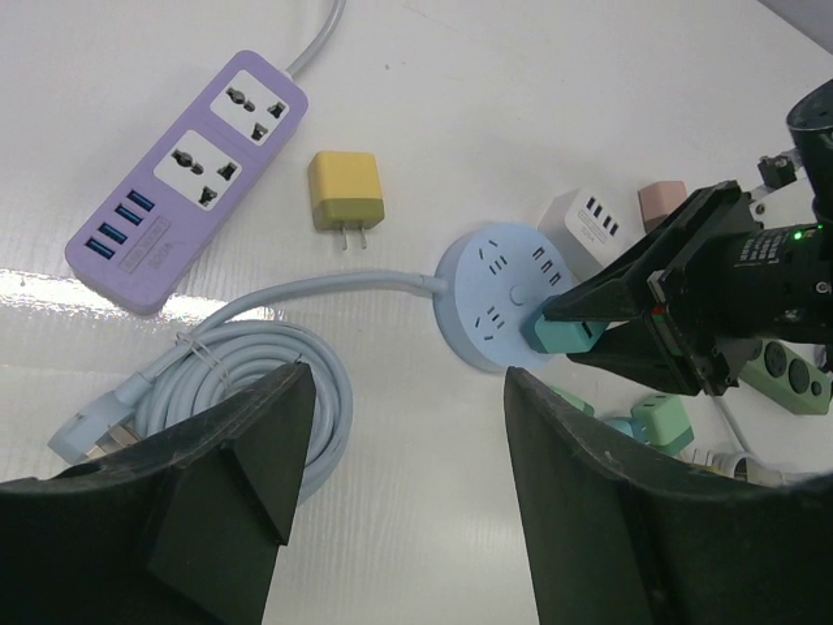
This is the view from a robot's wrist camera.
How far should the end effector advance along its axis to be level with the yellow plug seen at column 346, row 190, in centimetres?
Roughly 17.4cm ahead of the tips.

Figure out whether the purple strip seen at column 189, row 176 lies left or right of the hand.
Hmm, left.

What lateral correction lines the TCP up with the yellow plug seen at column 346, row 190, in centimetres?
Should be 4.4cm to the left.

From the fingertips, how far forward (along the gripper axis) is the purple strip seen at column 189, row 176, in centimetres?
14.3cm from the fingertips.

